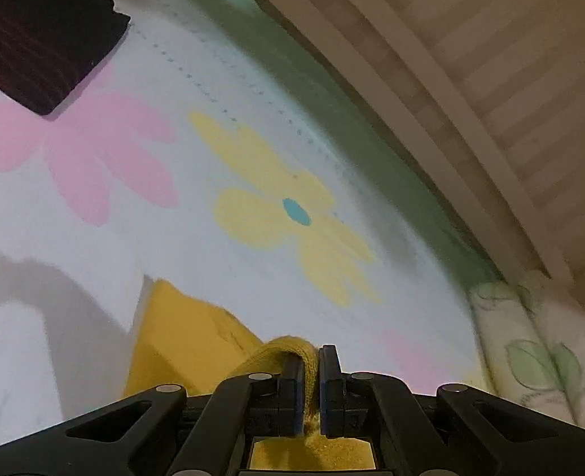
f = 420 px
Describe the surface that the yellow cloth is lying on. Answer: Pale fabric printed with large pink and yellow flowers
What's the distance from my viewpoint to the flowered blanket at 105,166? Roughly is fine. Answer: about 32 centimeters
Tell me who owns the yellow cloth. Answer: I can't tell who owns the yellow cloth from a photo.
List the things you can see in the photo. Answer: Yellow cloth, black gripper, flower-print fabric, dark item, patterned cushions or bedding
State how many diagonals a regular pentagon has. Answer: A regular pentagon has five diagonals.
